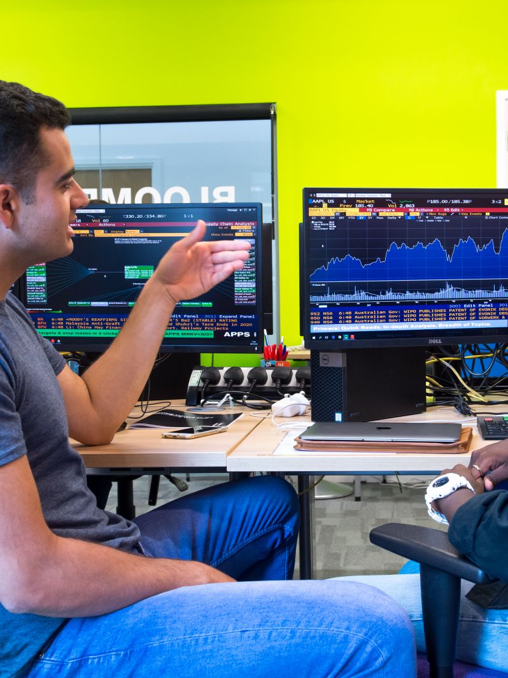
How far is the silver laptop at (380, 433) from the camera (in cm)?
164.8
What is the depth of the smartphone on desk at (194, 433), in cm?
173.2
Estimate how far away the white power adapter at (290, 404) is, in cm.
199.0
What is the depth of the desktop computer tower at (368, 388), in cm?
190.1
